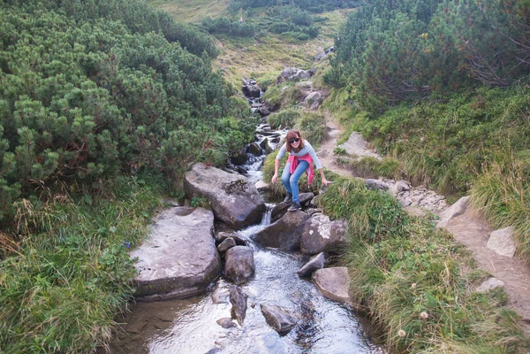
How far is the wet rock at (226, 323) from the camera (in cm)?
577.3
